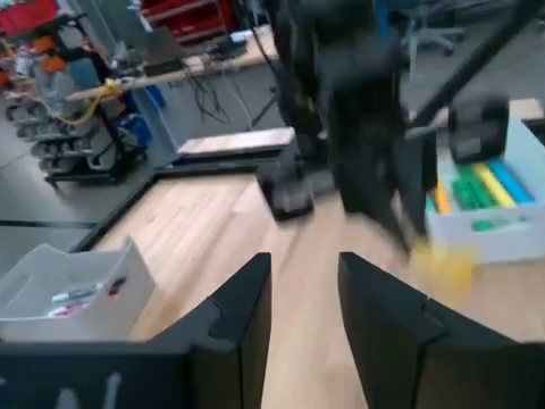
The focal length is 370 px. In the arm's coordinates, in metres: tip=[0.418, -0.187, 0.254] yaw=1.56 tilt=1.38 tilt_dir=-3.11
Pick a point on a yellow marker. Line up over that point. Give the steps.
Yellow marker: pixel (502, 198)
Going straight down, the gripper lands: below the picture
Error right in the picture ≈ 0.227 m
Error up in the picture ≈ 0.303 m
Picture right, in the arm's axes = (cos(yaw), sin(yaw)) = (cos(1.56), sin(1.56)) = (0.011, 1.000)
Picture up, in the arm's axes = (-sin(yaw), cos(yaw)) = (-1.000, 0.011)
Move = error right · picture right + error up · picture up = 0.227 · (0.011, 1.000) + 0.303 · (-1.000, 0.011) = (-0.301, 0.230) m
Goal = tip + move = (0.418, -0.187) + (-0.301, 0.230) = (0.117, 0.043) m
Distance to move = √((-0.301)² + 0.230²) = 0.379 m
Lined up before moving (within 0.02 m)? 0.379 ≥ 0.02, so no
